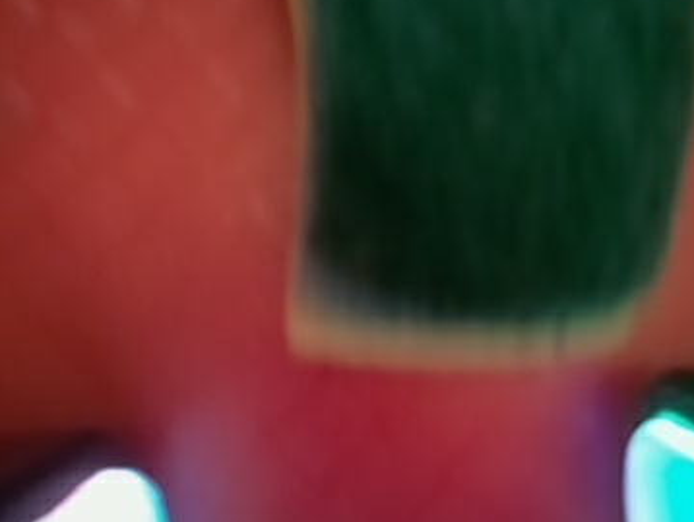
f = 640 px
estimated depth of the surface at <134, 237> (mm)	72
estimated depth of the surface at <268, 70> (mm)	72
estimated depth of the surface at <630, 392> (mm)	69
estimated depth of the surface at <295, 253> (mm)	71
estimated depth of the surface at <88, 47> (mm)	73
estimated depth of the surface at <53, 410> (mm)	72
